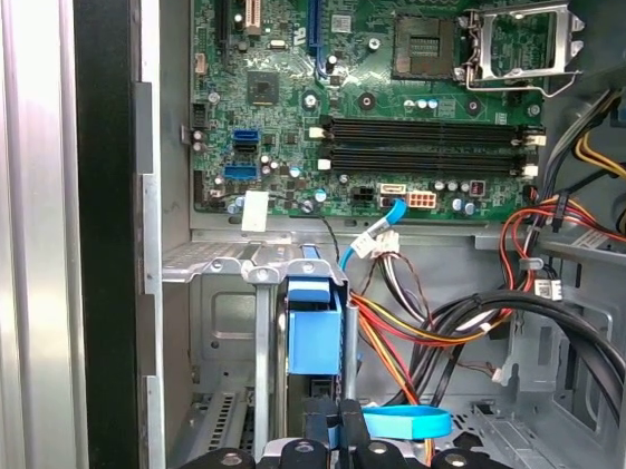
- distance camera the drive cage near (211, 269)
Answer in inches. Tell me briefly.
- Close to 6.8 inches.
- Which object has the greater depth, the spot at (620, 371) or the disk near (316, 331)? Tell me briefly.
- The spot at (620, 371) is more distant.
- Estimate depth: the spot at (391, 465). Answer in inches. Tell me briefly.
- About 4.0 inches.
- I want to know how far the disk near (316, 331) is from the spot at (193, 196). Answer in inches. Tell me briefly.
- About 6.6 inches, straight-line.
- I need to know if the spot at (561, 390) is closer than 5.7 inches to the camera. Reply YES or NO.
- NO.
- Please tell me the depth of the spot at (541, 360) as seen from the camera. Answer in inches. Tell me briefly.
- Looks like 11.4 inches.
